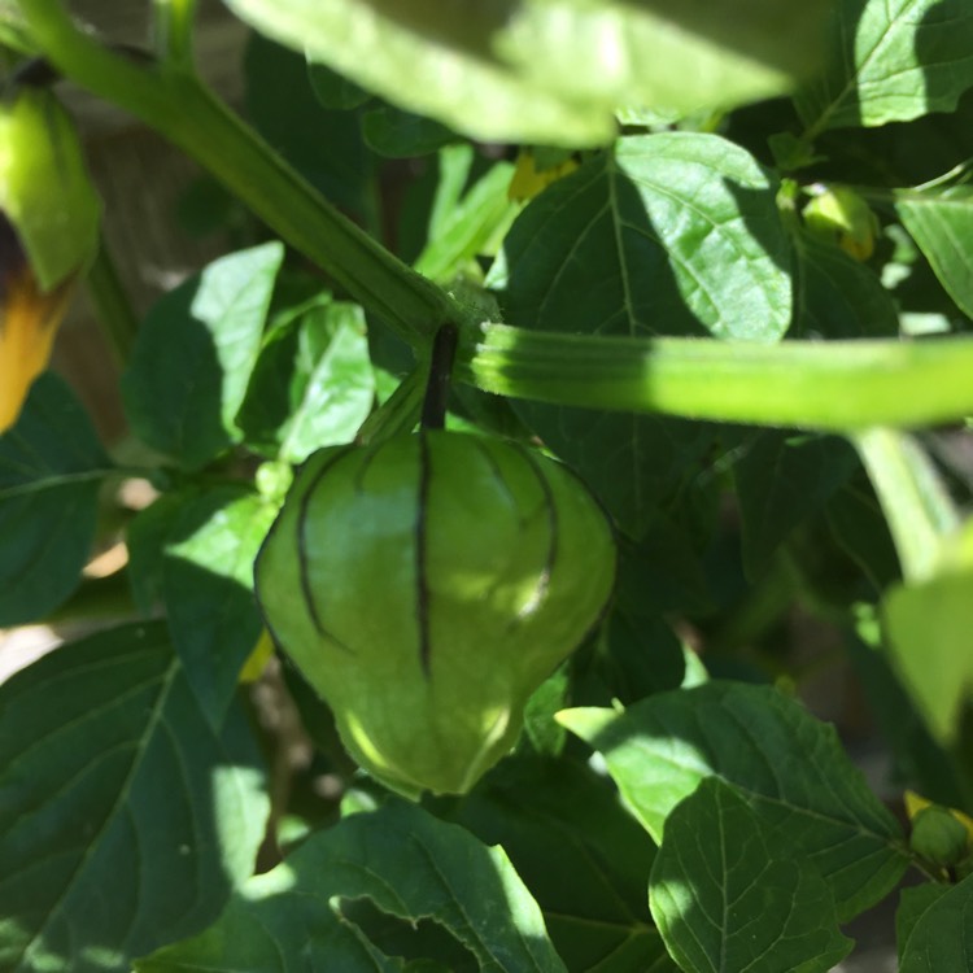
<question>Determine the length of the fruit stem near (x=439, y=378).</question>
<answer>1.2 cm.</answer>
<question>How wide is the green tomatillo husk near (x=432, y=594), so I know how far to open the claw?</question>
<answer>3.7 cm.</answer>
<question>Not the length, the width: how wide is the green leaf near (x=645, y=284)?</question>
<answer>3.9 cm.</answer>
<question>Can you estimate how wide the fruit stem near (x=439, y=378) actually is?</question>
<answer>0.2 cm.</answer>
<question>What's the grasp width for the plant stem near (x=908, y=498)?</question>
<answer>0.6 cm.</answer>
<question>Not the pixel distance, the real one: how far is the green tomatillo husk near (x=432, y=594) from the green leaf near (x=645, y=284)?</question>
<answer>7.2 cm.</answer>
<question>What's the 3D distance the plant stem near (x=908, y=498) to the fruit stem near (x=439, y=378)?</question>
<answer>5.9 cm.</answer>
